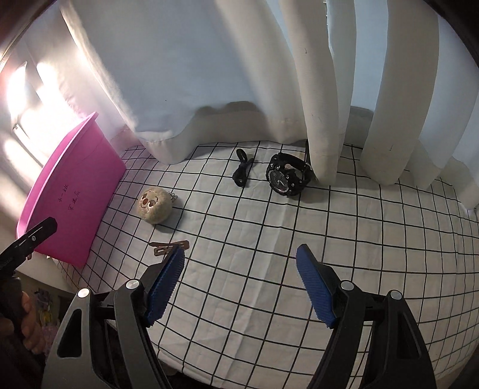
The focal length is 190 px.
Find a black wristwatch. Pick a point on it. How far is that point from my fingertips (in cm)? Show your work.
Where the fingertips would meet: pixel (242, 255), depth ≈ 12.9 cm
Black wristwatch: pixel (285, 175), depth ≈ 24.5 cm
Ahead = object depth - fingertip depth = 24.5 - 12.9 = 11.6 cm
Right of the fingertips ≈ 6.0 cm
Down from the fingertips ≈ -7.6 cm
Total distance = √(ahead² + right² + down²) = √(11.6² + 6.0² + (-7.6)²) = 15.1 cm
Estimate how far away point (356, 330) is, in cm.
4.5
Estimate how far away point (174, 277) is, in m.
0.092
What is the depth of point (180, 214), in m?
0.310
